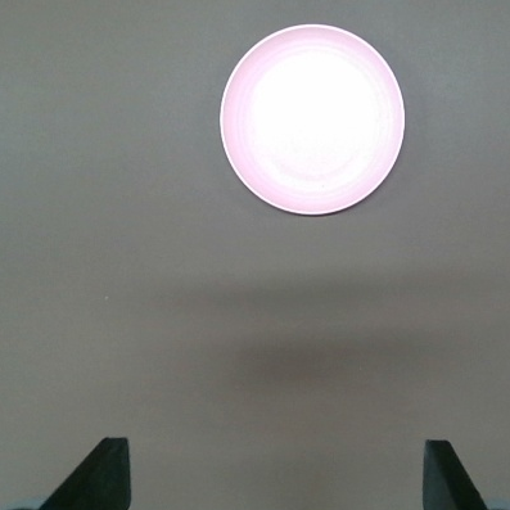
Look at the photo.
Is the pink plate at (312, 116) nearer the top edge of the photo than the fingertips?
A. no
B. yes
B
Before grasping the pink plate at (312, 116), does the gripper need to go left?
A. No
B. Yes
A
